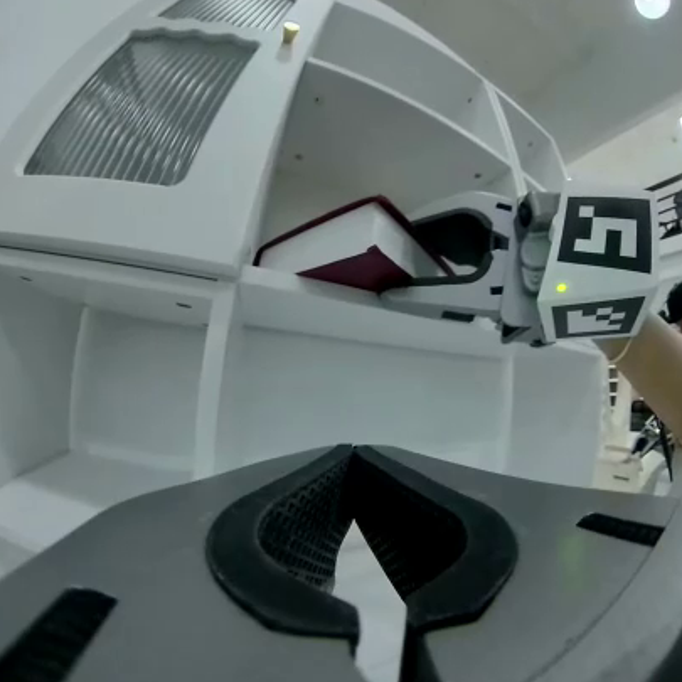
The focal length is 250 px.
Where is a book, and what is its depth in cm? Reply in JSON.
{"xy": [364, 243], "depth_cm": 16.9}
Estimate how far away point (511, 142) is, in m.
0.399
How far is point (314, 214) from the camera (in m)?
0.475
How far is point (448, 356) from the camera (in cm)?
55.5
